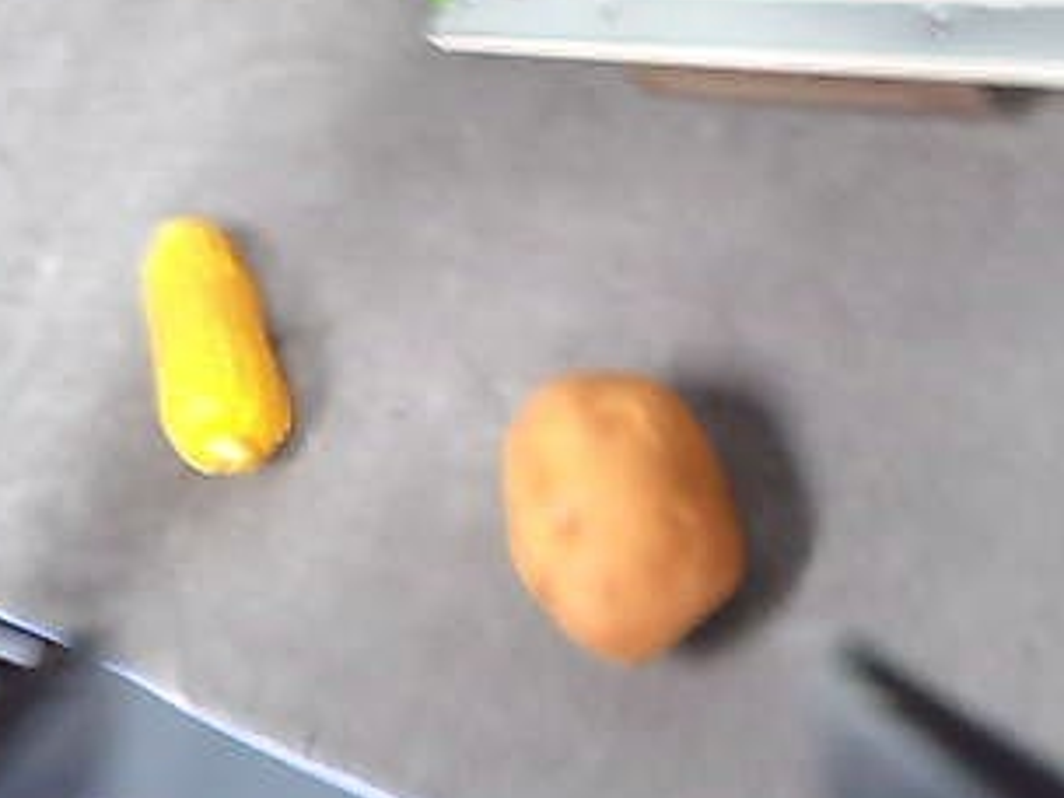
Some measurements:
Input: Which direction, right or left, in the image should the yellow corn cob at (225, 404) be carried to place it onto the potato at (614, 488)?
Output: Right.
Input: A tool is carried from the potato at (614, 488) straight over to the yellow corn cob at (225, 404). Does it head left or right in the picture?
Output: Left.
